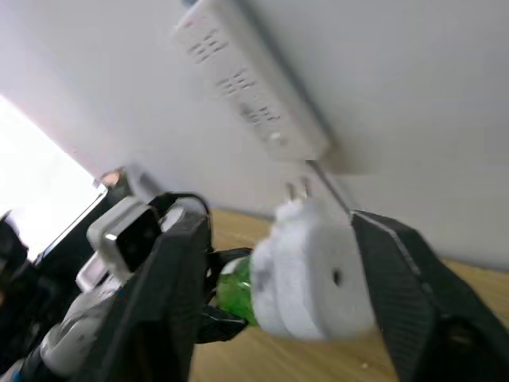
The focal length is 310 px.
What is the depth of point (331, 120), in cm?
32.2
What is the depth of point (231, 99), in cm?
34.0
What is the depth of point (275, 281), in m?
0.13
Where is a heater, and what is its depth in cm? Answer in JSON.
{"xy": [318, 278], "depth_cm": 11.8}
